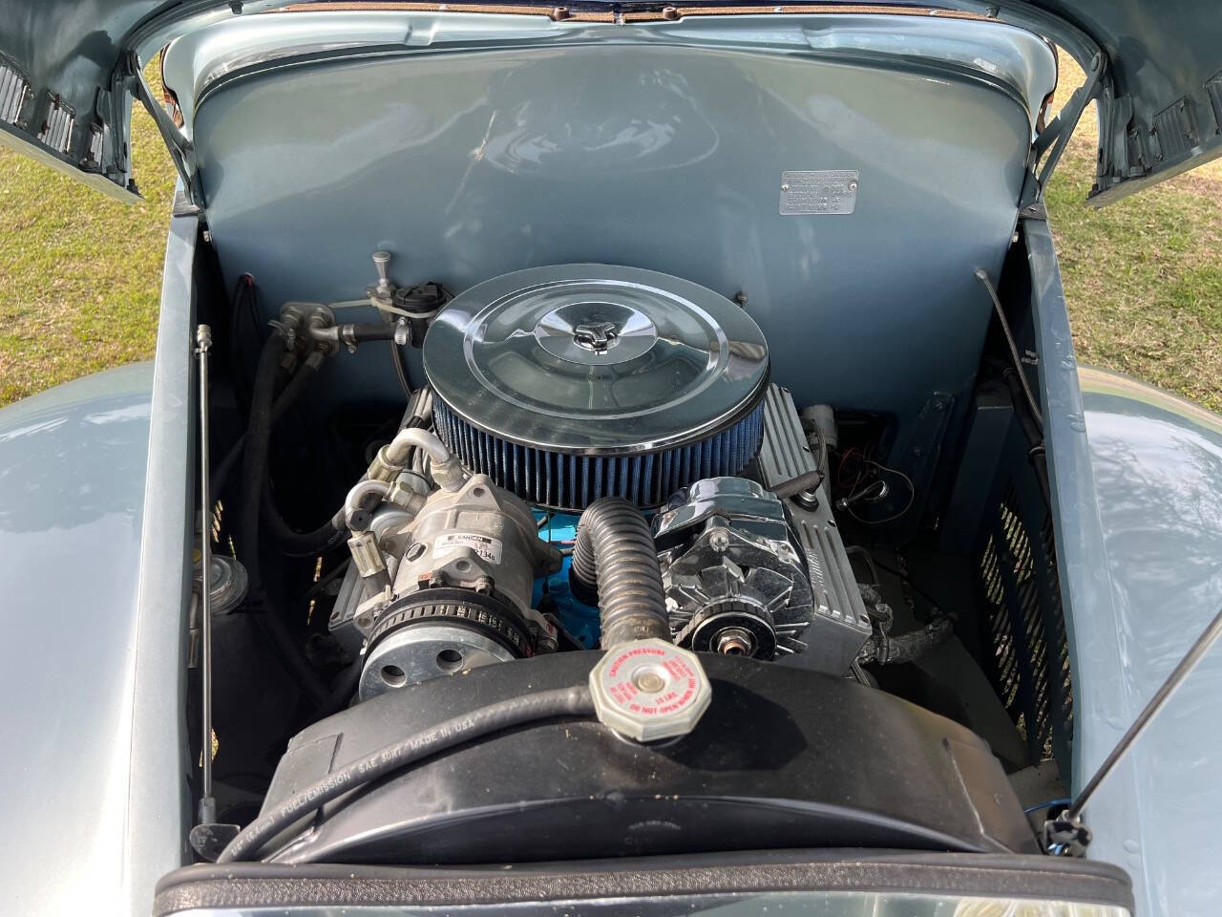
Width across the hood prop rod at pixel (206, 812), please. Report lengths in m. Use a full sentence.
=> To fit around the hood prop rod at pixel (206, 812), the fingers should spread 0.01 m.
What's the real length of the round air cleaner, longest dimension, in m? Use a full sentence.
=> The length of the round air cleaner is about 0.35 m.
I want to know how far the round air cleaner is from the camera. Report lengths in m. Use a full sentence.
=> From the viewpoint of this photo, the round air cleaner is 1.44 m away.
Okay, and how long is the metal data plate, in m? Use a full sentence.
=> Measured end to end, the metal data plate is approximately 0.09 m.
